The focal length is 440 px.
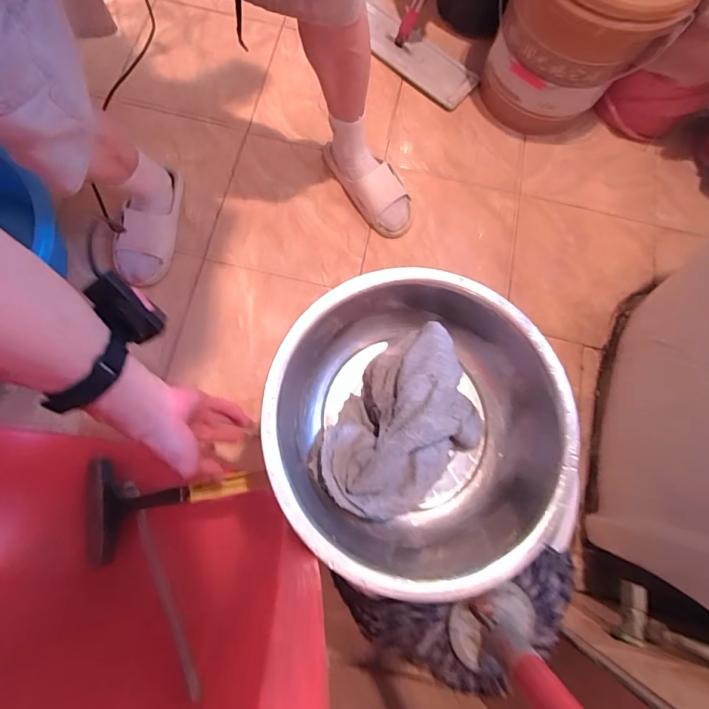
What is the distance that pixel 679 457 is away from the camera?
0.682 m

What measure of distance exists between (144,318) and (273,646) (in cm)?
42.7

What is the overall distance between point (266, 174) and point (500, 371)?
695 mm

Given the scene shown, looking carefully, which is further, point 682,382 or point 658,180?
point 658,180

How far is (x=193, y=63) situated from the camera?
0.959m

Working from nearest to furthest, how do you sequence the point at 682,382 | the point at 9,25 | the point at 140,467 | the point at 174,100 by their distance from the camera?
the point at 9,25 → the point at 682,382 → the point at 140,467 → the point at 174,100

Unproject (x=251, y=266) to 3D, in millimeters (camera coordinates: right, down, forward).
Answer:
(-212, -183, 867)

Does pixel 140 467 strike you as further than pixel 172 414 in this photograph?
Yes

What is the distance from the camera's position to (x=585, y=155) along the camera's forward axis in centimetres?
101.8

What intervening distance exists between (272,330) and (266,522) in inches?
13.93

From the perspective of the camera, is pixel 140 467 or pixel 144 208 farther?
pixel 144 208

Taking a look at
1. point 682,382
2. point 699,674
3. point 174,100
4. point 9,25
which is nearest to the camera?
point 9,25

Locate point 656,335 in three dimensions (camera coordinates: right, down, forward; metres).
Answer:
(0.505, -0.038, 0.755)

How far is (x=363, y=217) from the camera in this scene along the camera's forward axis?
90.3cm

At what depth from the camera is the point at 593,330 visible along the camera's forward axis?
91.1 centimetres

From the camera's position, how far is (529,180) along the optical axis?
0.959 m

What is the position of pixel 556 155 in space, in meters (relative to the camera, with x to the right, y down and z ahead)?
(0.469, -0.471, 0.994)

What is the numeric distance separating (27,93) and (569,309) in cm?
93.4

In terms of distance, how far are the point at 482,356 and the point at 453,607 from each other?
236 millimetres

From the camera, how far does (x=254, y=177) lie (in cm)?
90.9

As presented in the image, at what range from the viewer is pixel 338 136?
2.679 feet

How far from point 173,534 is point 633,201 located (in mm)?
1129

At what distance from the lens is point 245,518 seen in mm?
660
